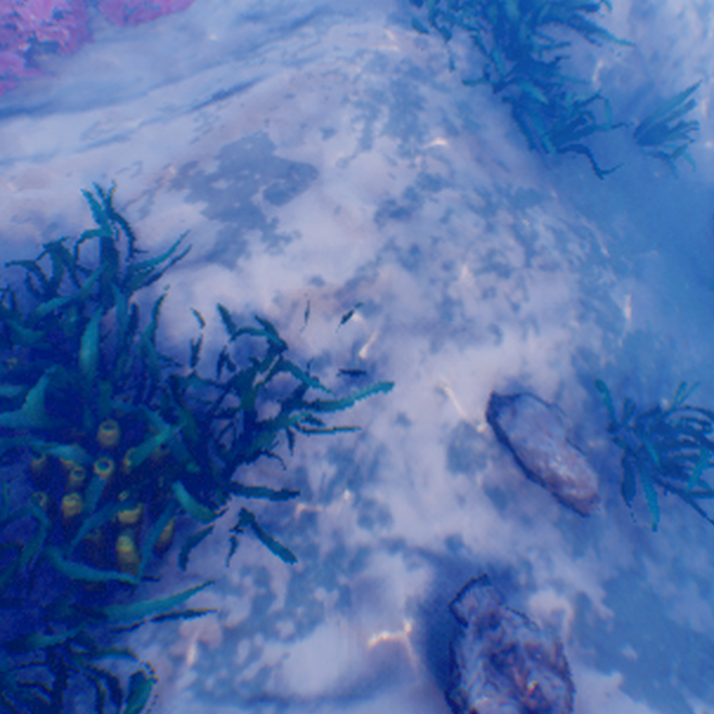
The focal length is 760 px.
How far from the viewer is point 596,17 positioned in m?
9.46

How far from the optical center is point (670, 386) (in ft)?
27.9

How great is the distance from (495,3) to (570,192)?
247 cm

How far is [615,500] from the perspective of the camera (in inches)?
302

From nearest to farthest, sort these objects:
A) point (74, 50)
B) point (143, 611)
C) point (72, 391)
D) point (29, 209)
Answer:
point (143, 611) < point (72, 391) < point (29, 209) < point (74, 50)

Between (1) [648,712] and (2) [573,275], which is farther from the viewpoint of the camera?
(2) [573,275]

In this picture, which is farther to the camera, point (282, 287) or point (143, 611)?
point (282, 287)

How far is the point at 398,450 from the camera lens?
6853mm

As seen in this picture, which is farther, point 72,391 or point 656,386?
point 656,386

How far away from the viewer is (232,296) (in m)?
6.81

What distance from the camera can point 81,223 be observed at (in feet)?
24.4

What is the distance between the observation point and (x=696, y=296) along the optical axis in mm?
9336

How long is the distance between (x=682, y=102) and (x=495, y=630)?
22.9 feet

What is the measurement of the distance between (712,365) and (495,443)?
344cm

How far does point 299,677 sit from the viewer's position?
226 inches

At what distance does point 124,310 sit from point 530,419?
371cm

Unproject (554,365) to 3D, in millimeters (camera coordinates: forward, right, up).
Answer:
(7674, 1957, -23)

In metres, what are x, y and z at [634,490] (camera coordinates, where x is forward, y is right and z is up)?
(7.80, 2.72, -1.23)

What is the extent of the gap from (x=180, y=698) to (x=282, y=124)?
5.12 metres

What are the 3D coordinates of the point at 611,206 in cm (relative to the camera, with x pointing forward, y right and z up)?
(931, 317, 192)

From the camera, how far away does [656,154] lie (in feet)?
31.4

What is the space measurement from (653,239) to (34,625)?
7.84m

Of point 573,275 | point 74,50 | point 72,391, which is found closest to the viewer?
point 72,391
